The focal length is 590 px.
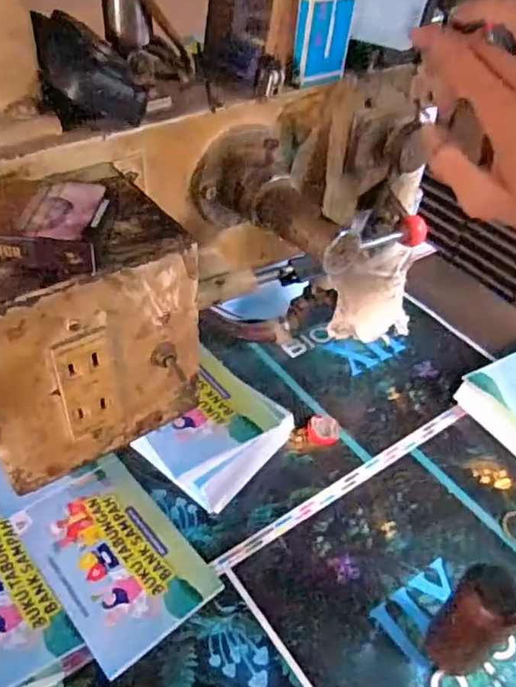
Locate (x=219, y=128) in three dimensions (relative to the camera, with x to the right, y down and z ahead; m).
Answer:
(-0.025, -0.139, 0.375)

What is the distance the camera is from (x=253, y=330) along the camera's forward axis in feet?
2.07

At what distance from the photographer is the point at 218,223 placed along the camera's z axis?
0.41m

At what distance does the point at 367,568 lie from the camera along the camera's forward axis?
1.637 feet

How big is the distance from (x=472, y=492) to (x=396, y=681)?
0.19m

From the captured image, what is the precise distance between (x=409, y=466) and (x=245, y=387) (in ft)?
0.59

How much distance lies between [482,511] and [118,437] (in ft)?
1.21

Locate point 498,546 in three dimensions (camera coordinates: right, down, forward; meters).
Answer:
(0.210, 0.178, 0.530)

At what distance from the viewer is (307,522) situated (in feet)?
1.72

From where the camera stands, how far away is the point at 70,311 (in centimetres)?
26.4

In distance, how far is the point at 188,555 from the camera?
49.1 centimetres

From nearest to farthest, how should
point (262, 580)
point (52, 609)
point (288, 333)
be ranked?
1. point (52, 609)
2. point (262, 580)
3. point (288, 333)

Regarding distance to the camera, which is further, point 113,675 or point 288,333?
point 288,333

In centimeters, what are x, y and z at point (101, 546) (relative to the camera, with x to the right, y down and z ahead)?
(-13.0, 16.8, 48.3)

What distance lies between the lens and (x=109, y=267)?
0.27m

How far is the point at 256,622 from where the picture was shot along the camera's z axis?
46.1 centimetres

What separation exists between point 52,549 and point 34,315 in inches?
11.54

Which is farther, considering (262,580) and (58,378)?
(262,580)

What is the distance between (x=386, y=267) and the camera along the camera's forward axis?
1.931 feet

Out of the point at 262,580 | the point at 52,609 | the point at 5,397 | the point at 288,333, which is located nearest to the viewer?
the point at 5,397

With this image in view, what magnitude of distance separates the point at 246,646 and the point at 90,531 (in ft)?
0.51

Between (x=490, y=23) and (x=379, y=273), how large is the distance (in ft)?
0.89

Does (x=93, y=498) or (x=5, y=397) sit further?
(x=93, y=498)
